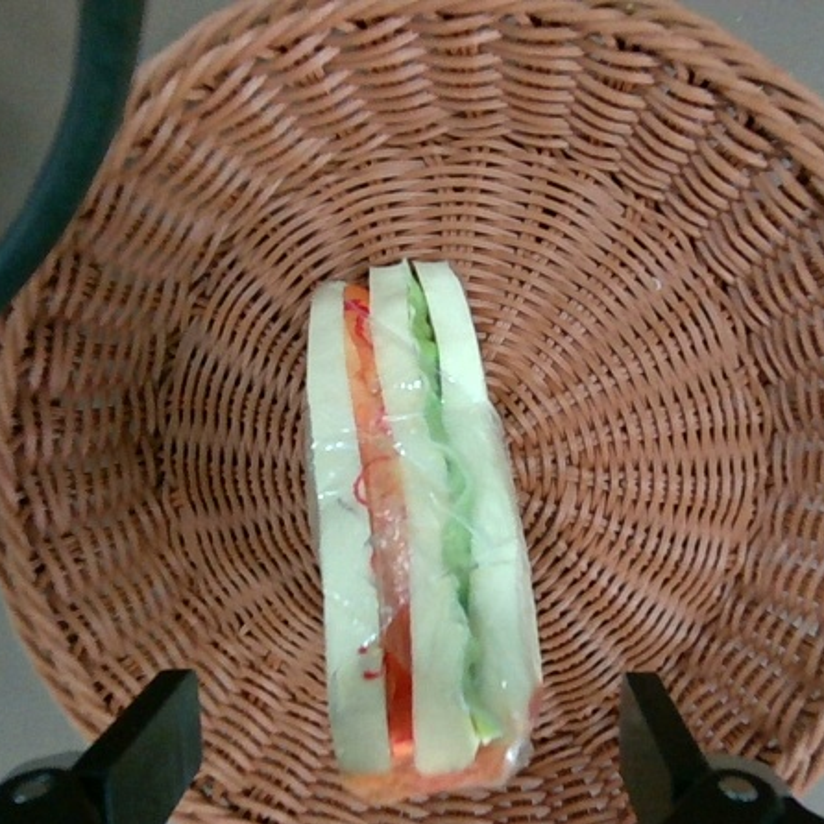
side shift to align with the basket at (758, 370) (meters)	right: 0.110
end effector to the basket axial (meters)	0.089
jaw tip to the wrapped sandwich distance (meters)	0.024
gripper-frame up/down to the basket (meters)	up: 0.066
